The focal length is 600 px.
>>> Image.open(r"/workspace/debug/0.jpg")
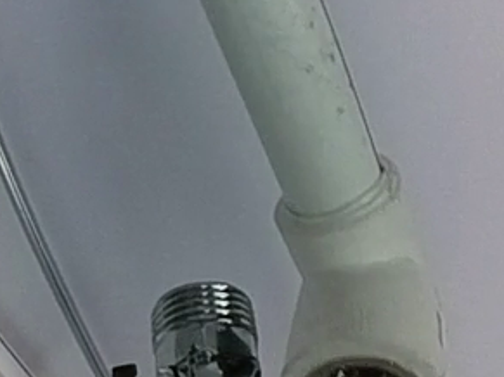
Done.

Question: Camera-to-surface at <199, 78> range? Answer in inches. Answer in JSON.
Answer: {"answer_in": 22.7}

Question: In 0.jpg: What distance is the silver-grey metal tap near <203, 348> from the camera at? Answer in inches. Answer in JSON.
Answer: {"answer_in": 3.9}

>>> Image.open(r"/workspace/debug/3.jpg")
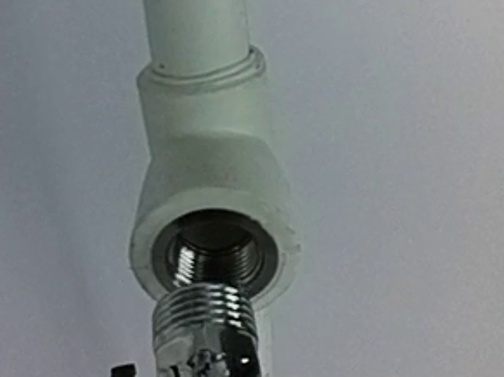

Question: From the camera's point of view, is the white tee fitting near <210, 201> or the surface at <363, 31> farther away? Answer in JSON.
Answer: {"answer": "surface at <363, 31>"}

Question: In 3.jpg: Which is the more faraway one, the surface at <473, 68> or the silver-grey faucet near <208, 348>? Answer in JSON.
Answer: {"answer": "surface at <473, 68>"}

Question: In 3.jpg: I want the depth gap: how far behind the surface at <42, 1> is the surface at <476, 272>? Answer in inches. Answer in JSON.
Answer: {"answer_in": 6.8}

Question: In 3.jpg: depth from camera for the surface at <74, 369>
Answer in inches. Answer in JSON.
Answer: {"answer_in": 25.7}

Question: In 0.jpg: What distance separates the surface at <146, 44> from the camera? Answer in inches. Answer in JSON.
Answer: {"answer_in": 22.5}

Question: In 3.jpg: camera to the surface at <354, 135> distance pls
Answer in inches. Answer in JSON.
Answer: {"answer_in": 23.1}

